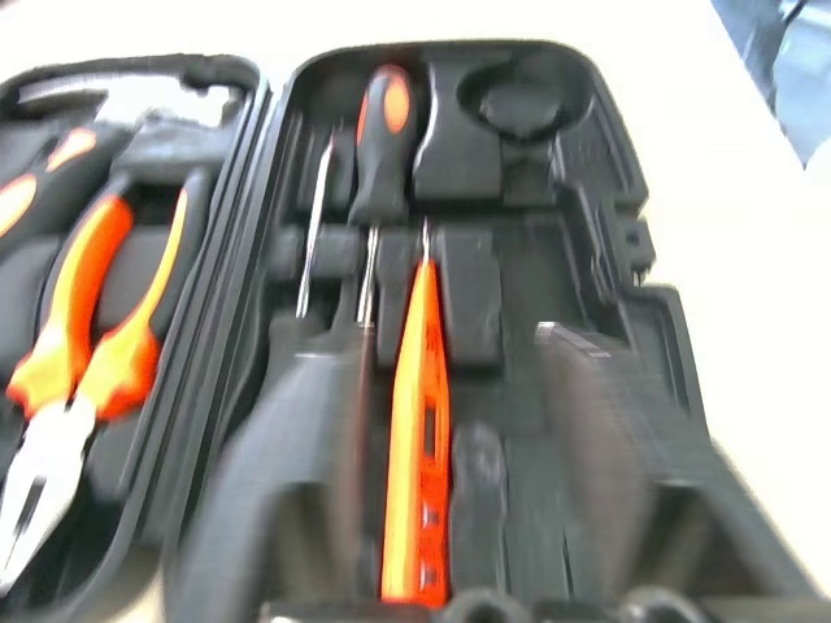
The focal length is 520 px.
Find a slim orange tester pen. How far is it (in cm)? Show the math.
Position in the image: (418, 441)
Opposite edges: (391, 420), (449, 420)
Apparent span = 449 - 391 = 58 px
Physical span: about 1.7 cm
Depth = focal length * physical span / apparent span = 520 * 1.7 / 58 = 15.2 cm
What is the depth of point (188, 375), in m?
0.154
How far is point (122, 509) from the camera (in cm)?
14.0
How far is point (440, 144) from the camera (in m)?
0.207
